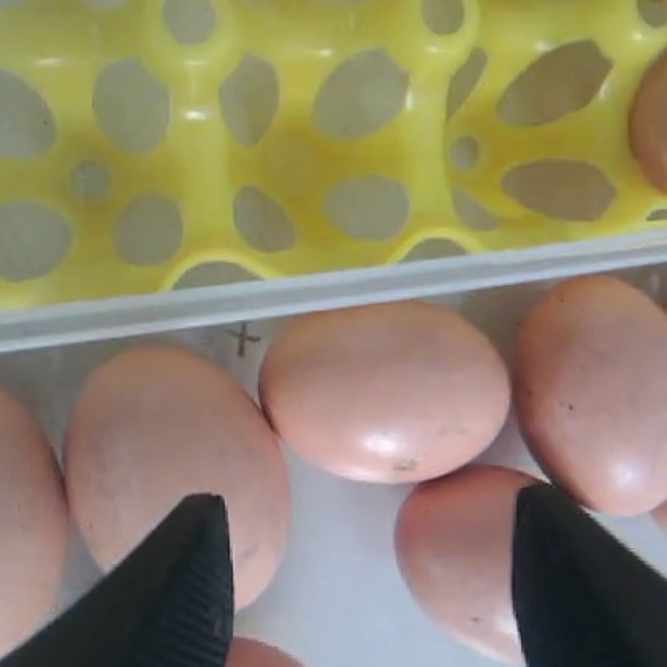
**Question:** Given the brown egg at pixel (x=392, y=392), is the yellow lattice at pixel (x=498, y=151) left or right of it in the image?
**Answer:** right

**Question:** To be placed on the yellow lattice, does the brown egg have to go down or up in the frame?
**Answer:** up

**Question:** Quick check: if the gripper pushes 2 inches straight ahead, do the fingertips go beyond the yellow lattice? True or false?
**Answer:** False

